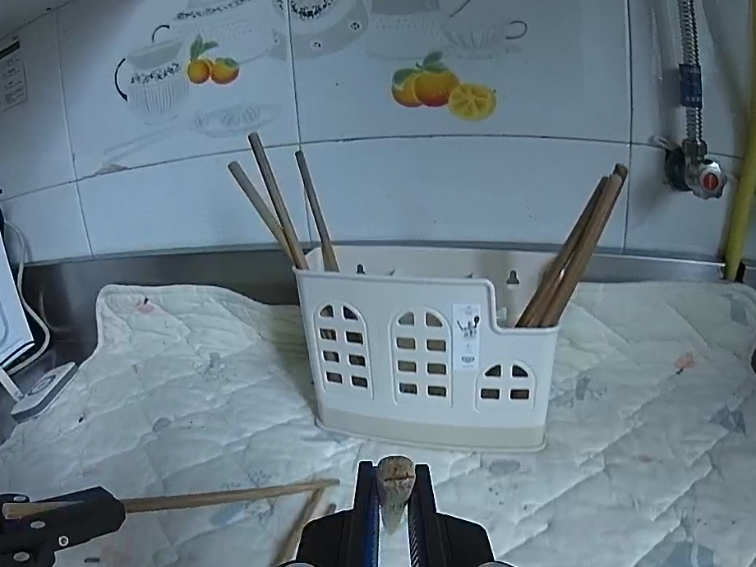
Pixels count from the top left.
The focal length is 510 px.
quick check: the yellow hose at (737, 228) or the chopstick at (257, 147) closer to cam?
the chopstick
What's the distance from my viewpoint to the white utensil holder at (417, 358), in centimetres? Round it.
37 cm
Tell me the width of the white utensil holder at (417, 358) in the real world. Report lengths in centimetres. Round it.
19 cm
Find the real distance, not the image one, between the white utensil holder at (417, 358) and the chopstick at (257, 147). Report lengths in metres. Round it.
0.19 m
